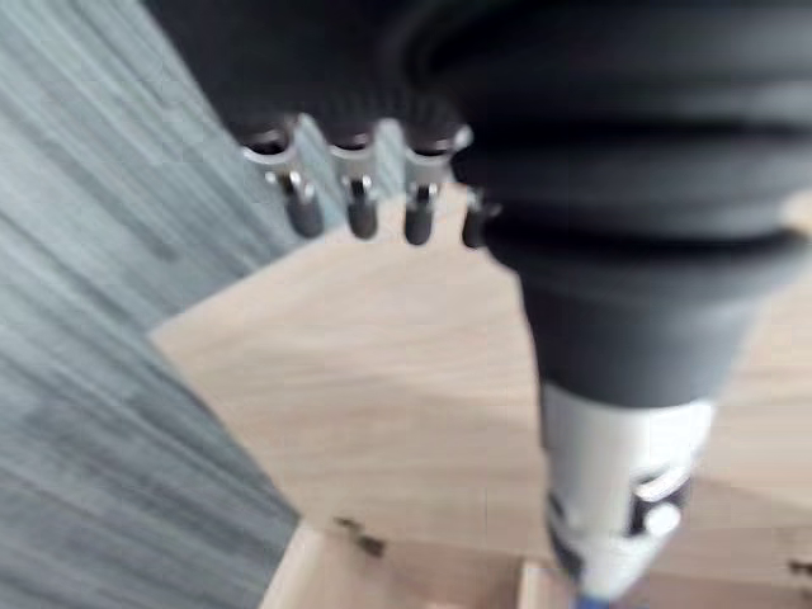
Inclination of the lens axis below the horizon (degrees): 36
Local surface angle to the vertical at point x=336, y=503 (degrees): 3
